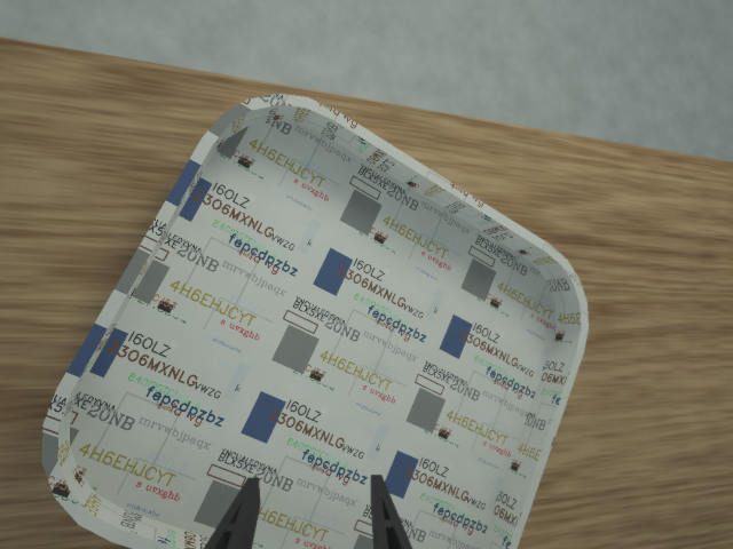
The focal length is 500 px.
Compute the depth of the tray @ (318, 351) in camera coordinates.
0.274m.

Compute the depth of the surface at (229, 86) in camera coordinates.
0.271m.

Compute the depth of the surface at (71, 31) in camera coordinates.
0.824m.

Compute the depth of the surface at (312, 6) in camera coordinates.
0.970m.

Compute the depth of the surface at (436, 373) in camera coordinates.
0.296m.

